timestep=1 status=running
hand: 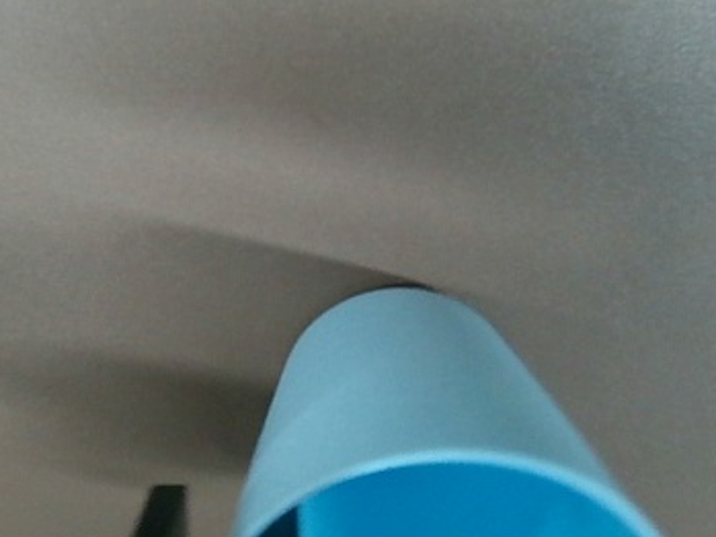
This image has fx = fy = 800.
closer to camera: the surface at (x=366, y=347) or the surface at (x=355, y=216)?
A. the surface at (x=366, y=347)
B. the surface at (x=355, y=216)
A
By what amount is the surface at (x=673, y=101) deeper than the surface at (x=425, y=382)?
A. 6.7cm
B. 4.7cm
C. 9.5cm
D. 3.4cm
B
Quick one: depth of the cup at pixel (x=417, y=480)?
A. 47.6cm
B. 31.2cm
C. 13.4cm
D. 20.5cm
D
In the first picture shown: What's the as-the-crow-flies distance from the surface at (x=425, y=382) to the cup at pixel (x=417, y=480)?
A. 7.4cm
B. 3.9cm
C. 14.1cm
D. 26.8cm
A
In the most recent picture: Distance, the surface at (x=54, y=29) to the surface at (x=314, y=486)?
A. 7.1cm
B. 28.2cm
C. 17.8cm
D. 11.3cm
D
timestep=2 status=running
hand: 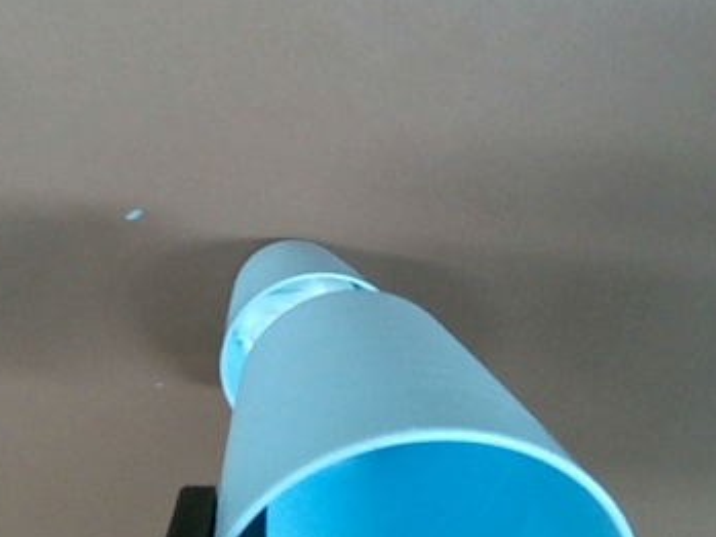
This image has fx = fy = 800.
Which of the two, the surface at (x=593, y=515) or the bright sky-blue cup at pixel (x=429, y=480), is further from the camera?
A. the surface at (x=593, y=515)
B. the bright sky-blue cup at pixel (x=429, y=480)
B
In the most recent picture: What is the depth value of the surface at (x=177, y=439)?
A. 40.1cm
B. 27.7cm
A
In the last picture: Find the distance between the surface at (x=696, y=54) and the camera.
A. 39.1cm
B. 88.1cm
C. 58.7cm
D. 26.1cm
A
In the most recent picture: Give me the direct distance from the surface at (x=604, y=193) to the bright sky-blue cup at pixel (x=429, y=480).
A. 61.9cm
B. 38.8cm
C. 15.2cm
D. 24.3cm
D
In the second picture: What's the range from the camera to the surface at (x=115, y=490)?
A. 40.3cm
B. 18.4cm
A
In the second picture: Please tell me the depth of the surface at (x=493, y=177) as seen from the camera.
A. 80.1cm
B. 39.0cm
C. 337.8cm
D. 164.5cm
B
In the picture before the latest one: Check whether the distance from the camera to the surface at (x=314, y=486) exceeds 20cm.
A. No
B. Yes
A
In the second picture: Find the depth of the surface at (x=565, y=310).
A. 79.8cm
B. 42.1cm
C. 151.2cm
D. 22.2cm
B
